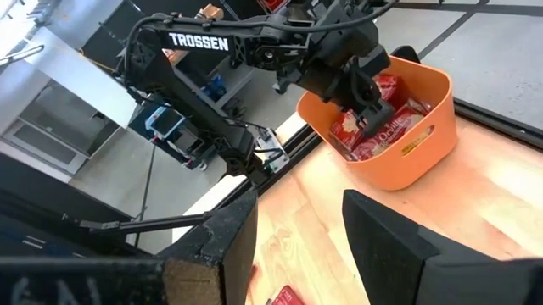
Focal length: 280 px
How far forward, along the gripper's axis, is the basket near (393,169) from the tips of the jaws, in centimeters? 27.8
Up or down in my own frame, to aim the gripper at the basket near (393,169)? down
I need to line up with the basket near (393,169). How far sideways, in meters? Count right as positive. 0.168
